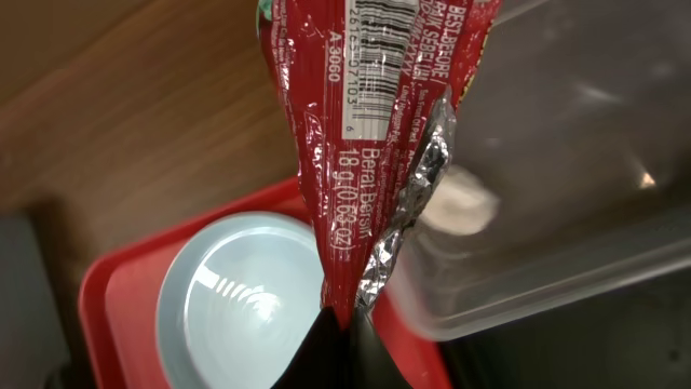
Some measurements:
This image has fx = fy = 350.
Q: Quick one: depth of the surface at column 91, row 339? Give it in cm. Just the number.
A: 32.0
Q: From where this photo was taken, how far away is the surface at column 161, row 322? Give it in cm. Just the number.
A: 29.7
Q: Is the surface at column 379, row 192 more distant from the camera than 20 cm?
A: no
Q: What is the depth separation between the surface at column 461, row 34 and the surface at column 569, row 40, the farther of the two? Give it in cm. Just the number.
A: 17.3
